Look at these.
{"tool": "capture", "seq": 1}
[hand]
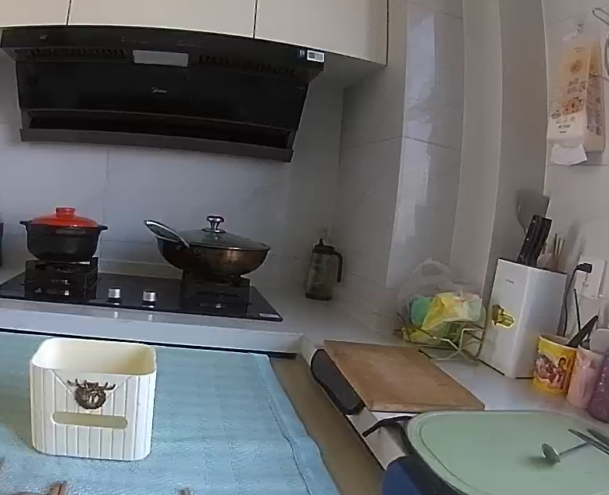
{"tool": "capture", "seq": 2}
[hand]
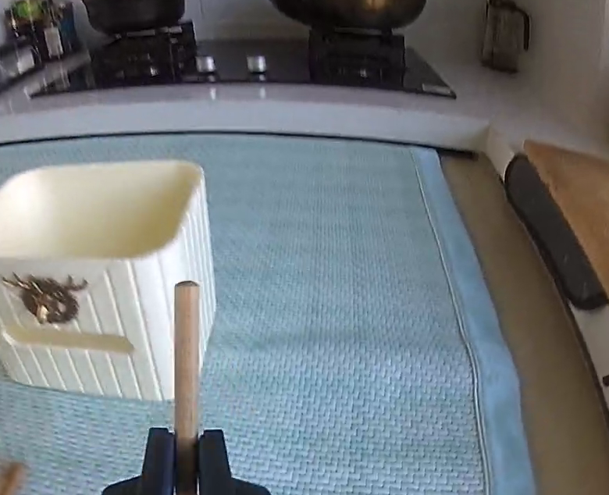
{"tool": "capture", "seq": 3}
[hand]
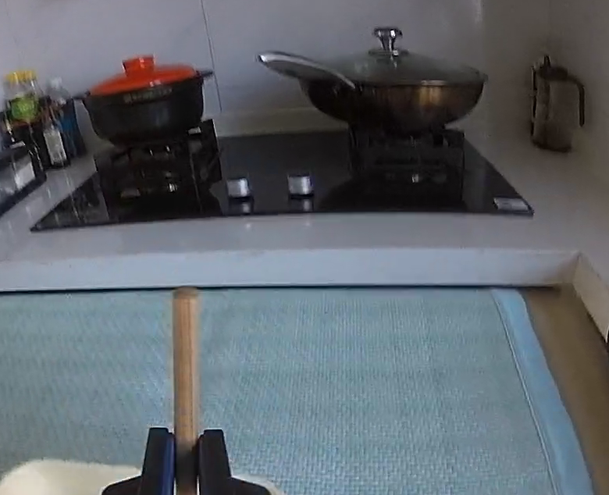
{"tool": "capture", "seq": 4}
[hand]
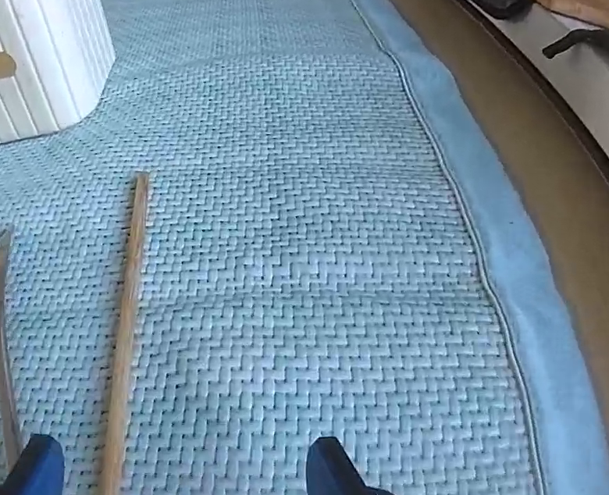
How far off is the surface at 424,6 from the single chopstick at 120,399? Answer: 47 centimetres
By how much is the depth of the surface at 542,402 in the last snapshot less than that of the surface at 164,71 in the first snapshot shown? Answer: 115 centimetres
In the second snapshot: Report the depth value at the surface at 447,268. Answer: 46 centimetres
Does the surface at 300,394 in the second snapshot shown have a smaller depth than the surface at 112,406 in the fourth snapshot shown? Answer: no
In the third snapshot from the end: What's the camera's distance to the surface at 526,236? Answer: 53 centimetres
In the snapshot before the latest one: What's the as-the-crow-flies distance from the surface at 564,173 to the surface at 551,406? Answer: 54 centimetres
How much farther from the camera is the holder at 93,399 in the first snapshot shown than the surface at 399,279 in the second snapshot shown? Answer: 8 centimetres
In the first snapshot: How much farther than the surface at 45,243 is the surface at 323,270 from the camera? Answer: 42 centimetres
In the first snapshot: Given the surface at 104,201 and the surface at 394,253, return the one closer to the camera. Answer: the surface at 394,253
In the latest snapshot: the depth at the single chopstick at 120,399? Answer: 16 centimetres
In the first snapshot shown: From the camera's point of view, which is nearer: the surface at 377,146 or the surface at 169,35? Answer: the surface at 169,35
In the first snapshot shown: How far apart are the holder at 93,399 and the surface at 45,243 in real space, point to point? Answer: 79 centimetres
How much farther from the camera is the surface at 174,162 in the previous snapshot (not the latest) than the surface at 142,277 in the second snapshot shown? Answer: 55 centimetres
